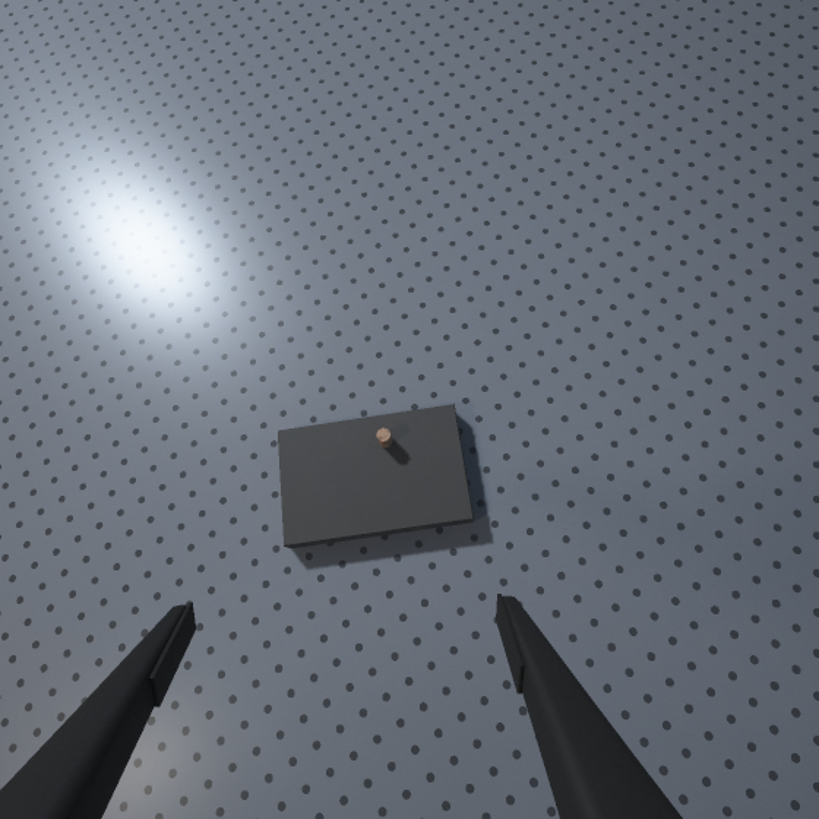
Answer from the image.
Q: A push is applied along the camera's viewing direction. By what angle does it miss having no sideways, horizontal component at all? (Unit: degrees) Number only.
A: 19
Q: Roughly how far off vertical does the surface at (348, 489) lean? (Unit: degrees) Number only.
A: 90
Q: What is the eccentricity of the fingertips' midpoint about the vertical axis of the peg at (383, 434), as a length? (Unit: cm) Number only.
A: 7
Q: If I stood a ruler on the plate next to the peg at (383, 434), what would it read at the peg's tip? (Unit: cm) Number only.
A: 1
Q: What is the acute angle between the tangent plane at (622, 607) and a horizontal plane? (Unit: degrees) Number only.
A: 0
